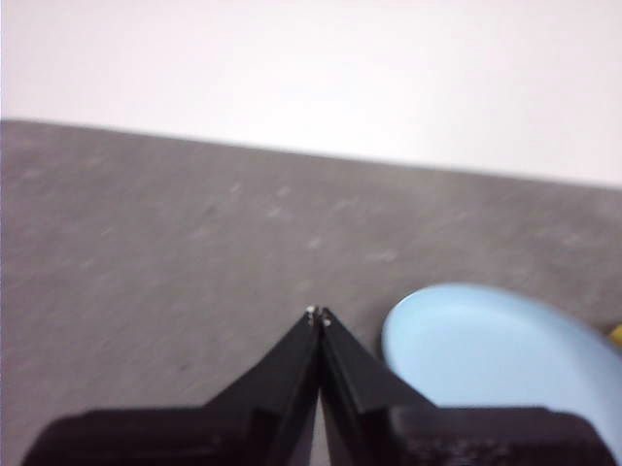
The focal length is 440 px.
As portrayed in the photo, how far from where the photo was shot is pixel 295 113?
757 millimetres

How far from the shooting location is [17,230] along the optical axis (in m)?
0.42

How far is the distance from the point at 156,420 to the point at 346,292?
1.188 feet

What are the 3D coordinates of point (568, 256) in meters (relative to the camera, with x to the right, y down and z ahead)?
(0.322, 0.029, 0.572)

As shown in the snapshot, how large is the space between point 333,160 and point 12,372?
593 mm

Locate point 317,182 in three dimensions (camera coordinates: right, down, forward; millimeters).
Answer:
(-2, -80, 673)

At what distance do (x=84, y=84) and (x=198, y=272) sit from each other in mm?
469

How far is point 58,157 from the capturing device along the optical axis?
0.60 m

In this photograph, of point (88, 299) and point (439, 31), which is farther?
point (439, 31)

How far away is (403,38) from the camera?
71.9 centimetres

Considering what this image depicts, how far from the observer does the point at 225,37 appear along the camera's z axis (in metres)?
0.69

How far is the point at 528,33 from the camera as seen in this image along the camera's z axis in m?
0.74

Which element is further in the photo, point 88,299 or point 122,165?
point 122,165

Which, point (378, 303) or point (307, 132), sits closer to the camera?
point (378, 303)

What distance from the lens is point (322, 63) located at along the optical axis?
723mm

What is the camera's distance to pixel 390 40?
2.356 feet

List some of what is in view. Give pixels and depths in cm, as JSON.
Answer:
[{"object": "plate", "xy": [491, 354], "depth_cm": 35.8}]

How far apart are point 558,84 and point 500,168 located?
0.17m
